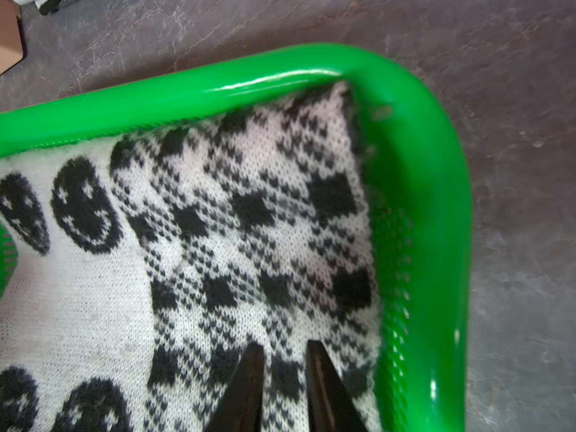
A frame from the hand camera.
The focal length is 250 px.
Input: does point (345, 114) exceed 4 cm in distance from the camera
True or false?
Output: True
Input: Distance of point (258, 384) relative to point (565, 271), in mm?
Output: 200
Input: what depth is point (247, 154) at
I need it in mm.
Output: 108
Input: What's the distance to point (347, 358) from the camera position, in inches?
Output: 4.9
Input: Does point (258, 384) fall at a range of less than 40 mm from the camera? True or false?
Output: False
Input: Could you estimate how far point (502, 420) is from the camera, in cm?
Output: 17.6
